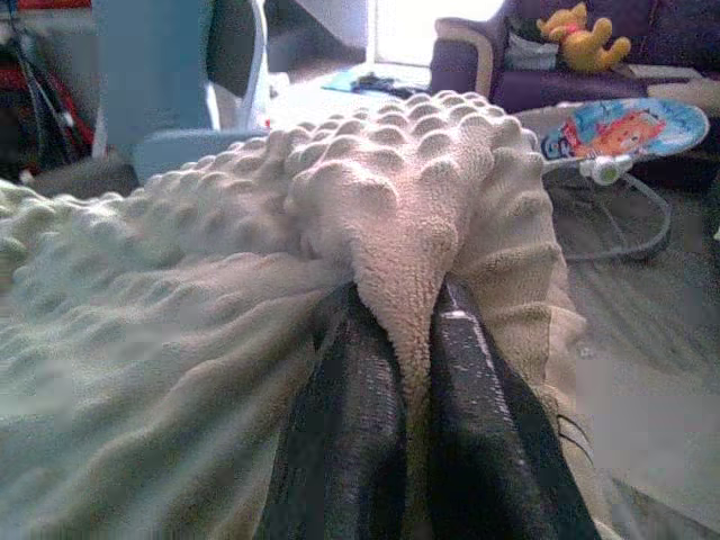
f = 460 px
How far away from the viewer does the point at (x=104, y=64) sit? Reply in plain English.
I'd estimate 83.6 centimeters.
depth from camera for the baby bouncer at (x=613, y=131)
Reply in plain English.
Looks like 130.0 centimeters.
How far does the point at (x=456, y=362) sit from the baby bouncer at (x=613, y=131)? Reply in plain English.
Roughly 147.7 centimeters in a straight line.
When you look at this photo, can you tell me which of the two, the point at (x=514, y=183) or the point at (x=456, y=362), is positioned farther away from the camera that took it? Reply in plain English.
The point at (x=514, y=183) is more distant.
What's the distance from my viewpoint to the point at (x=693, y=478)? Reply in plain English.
83.4 centimeters or so.
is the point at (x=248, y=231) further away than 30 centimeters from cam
nope
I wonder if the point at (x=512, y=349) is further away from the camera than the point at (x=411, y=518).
yep
